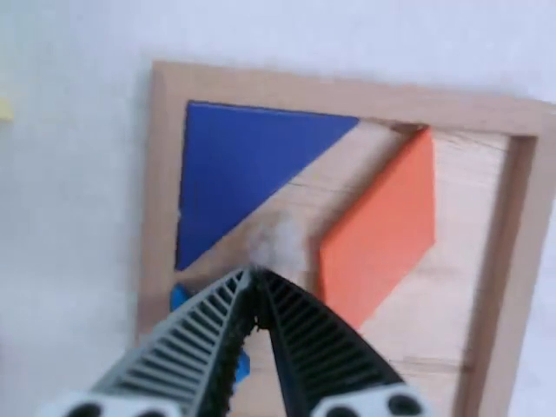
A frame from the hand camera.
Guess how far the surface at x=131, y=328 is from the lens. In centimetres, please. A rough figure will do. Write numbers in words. twelve centimetres
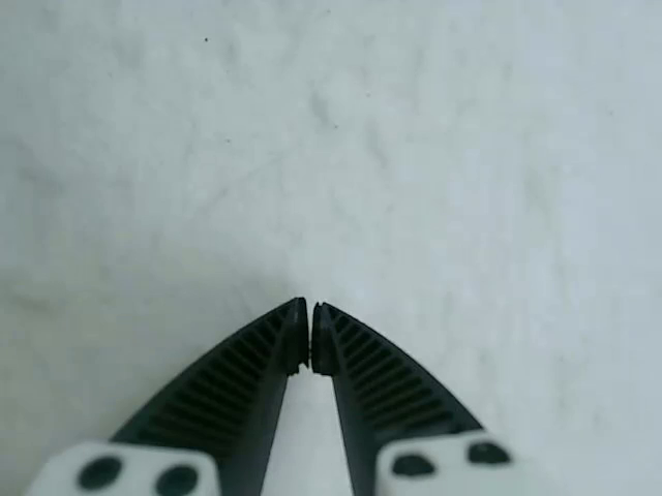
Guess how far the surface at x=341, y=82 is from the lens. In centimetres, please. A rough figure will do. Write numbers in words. thirteen centimetres
